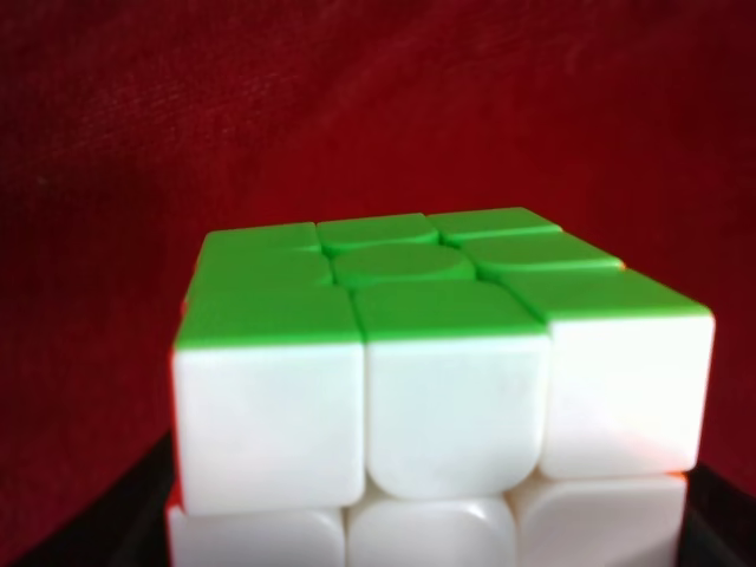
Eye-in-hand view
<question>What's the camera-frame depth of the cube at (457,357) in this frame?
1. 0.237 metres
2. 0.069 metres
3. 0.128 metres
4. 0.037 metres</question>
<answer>2</answer>
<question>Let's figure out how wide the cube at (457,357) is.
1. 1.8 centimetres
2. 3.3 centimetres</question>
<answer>1</answer>
